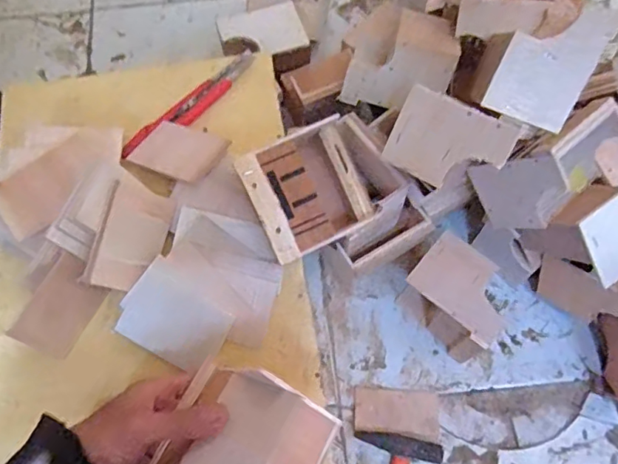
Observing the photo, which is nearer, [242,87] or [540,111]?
[540,111]

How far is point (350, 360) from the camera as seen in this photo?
605 mm

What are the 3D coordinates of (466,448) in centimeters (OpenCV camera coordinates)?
(17.0, 23.3, 56.8)

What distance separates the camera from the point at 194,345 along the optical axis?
1.528 feet

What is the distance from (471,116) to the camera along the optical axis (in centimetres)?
44.4

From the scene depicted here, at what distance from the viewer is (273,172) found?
452mm

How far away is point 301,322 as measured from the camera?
488 millimetres

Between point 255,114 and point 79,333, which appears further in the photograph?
point 255,114

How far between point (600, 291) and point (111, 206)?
0.488 meters

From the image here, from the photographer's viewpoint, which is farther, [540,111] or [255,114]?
[255,114]

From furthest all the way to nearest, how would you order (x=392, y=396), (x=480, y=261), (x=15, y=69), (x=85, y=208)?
1. (x=15, y=69)
2. (x=392, y=396)
3. (x=480, y=261)
4. (x=85, y=208)

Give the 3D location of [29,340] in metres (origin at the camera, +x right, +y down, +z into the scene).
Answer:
(-0.238, 0.093, 0.449)

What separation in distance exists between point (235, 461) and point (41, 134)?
1.220 ft

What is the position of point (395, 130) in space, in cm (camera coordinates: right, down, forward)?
(7.9, -9.2, 47.8)

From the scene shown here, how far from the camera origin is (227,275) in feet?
1.554

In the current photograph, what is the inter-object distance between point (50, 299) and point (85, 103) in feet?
0.755

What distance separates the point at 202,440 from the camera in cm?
35.2

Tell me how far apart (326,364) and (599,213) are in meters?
0.322

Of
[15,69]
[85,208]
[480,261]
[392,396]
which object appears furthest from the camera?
[15,69]

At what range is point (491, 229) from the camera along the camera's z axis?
54.3 cm

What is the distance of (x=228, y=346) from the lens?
0.468 meters

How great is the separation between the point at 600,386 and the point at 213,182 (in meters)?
0.472

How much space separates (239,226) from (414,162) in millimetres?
169
